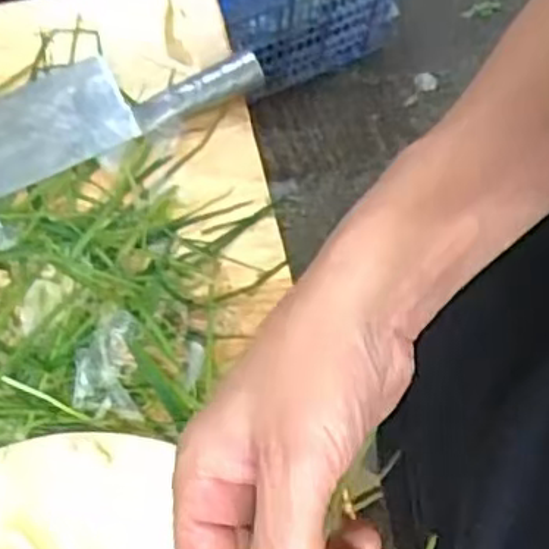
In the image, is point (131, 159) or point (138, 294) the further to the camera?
point (131, 159)

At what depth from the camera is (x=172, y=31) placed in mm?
755

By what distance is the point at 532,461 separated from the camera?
368mm

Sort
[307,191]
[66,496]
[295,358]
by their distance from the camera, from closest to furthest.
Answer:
1. [295,358]
2. [66,496]
3. [307,191]

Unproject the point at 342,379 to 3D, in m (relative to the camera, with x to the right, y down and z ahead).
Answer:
(0.023, 0.036, 0.297)

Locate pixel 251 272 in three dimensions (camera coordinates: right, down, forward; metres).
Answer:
(-0.018, -0.002, 0.683)

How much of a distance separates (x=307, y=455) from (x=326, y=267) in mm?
69

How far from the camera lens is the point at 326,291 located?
30.9 centimetres

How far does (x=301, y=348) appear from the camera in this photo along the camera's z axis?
30.1 centimetres

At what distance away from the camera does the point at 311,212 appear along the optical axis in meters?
1.507

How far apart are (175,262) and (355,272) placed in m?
0.380

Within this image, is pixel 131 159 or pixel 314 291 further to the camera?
pixel 131 159

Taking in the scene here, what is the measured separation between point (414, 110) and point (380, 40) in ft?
0.492

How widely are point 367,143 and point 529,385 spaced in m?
1.236

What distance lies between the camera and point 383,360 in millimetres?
316

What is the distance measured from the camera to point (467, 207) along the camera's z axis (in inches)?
13.01

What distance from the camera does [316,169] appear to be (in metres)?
1.544

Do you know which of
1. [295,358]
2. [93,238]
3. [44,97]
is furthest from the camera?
[44,97]

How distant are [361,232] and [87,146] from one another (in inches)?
17.42

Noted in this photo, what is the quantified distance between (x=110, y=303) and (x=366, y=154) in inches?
40.20

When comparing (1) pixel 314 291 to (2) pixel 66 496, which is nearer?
(1) pixel 314 291

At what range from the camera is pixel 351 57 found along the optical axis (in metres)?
1.612

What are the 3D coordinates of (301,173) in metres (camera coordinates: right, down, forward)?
(0.048, -0.178, 1.536)
